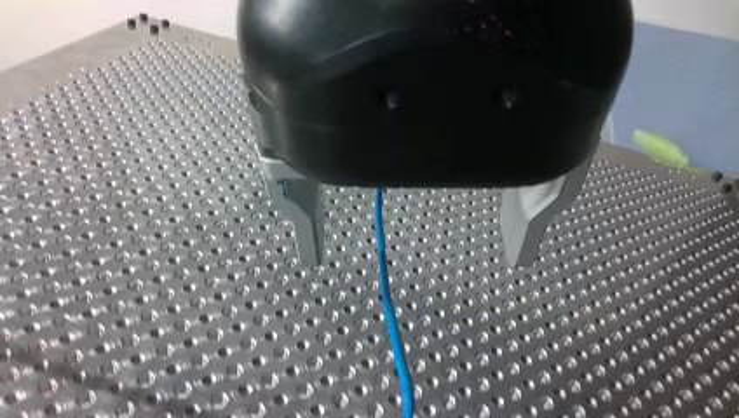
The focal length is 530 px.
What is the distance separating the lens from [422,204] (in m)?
0.47

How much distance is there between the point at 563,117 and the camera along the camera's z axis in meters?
0.08

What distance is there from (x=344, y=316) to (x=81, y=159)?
253 millimetres

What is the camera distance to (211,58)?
643 mm

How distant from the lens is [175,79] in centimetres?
57.5

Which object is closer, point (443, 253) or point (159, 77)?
point (443, 253)

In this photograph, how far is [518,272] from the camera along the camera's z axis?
16.60 inches

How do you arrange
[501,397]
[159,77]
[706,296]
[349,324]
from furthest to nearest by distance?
1. [159,77]
2. [706,296]
3. [349,324]
4. [501,397]

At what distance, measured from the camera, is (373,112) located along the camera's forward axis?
0.08m

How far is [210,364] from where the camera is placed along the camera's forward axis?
0.29 meters

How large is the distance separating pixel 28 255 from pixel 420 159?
13.07 inches

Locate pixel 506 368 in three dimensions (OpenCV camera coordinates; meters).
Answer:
(0.084, 0.094, 0.338)

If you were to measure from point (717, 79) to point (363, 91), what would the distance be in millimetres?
1048

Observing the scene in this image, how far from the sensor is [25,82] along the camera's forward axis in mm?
504

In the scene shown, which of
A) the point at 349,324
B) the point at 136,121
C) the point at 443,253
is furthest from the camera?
the point at 136,121

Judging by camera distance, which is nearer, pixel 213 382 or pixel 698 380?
pixel 213 382

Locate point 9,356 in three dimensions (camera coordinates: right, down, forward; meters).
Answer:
(-0.188, 0.070, 0.273)

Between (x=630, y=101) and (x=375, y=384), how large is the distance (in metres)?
0.74

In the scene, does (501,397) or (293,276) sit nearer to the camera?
(501,397)

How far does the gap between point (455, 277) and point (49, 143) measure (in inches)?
13.54

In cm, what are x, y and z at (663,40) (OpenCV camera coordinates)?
(56.1, -34.9, 103.1)

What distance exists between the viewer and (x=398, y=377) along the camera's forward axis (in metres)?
0.32

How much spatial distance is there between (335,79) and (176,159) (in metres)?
0.41
